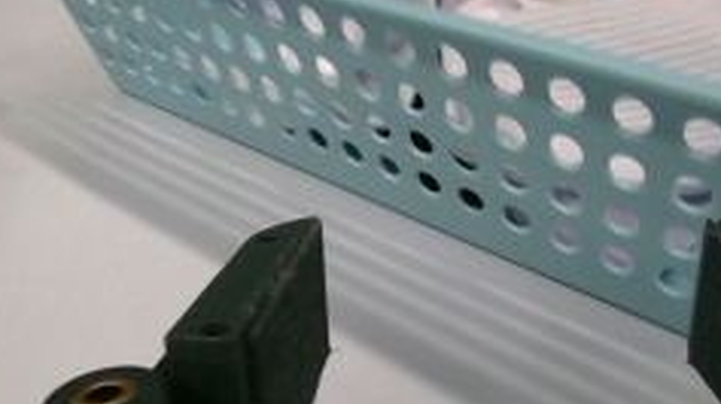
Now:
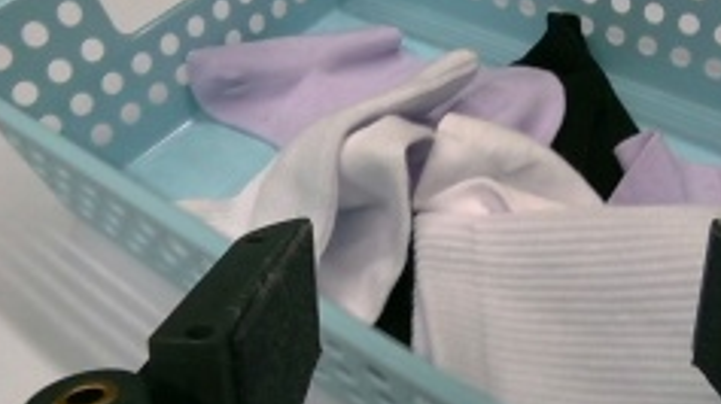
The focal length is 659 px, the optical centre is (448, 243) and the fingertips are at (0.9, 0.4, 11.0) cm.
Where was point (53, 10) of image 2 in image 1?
out of view
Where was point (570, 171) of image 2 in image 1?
out of view
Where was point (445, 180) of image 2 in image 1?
out of view
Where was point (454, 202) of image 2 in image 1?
[476, 11]
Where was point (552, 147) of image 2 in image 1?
out of view
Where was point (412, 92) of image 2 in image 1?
out of view
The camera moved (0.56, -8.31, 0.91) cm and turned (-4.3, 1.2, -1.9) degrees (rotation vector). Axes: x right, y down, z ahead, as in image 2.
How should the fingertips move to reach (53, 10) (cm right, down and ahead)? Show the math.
Match in image 1: out of view, so can't triangulate
Depth by eye: about 23.9 cm
Right of the camera: about -14.5 cm
Down from the camera: about -8.6 cm
From the fingertips = (right, down, depth) - fingertips = (-14.5, -8.6, 23.9) - (0.9, 0.4, 11.0) = (-15.4, -9.0, 12.9) cm
Between the fingers? no
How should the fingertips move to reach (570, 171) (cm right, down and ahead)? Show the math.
Match in image 1: out of view, so can't triangulate
Depth by eye: about 21.5 cm
Right of the camera = (x - centre x) * depth / focal length = (570 - 448) * 21.5 / 659 = 4.0 cm
Down from the camera = (y - centre y) * depth / focal length = (171 - 243) * 21.5 / 659 = -2.3 cm
From the fingertips = (right, down, depth) - fingertips = (4.0, -2.3, 21.5) - (0.9, 0.4, 11.0) = (3.1, -2.7, 10.5) cm
Between the fingers? no
